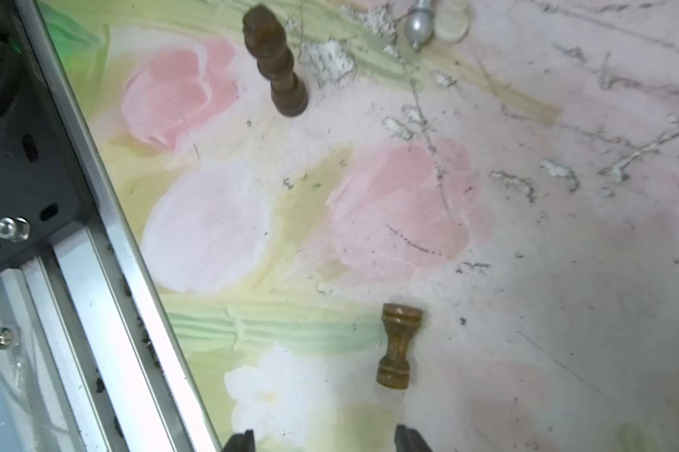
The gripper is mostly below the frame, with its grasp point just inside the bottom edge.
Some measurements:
<question>How far laterally do the gripper fingers have to travel to be aligned with the dark pawn at (x=263, y=31) in millimetres?</question>
<answer>left by 21</answer>
<question>How far laterally do the gripper fingers have to travel to be aligned with the small white pawn at (x=452, y=4) in millimetres?</question>
<answer>right by 62</answer>
<question>how far do I still have to push forward to be even with the dark pawn at (x=263, y=31)
I need it in millimetres.</question>
<answer>82</answer>
<question>How far ahead of the fingertips, in the direction they point, is the small white pawn at (x=452, y=4) in millimetres?</question>
<answer>136</answer>
